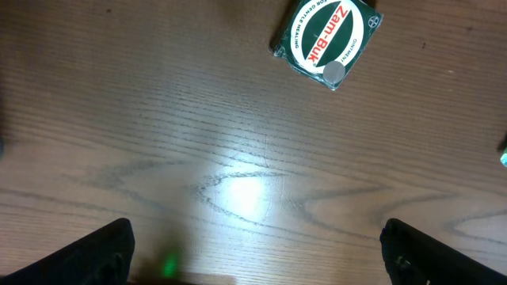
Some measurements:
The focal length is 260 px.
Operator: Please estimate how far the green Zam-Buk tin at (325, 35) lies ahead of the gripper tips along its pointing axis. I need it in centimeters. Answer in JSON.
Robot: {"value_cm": 13.5}
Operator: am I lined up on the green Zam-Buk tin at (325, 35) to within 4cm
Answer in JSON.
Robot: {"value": false}
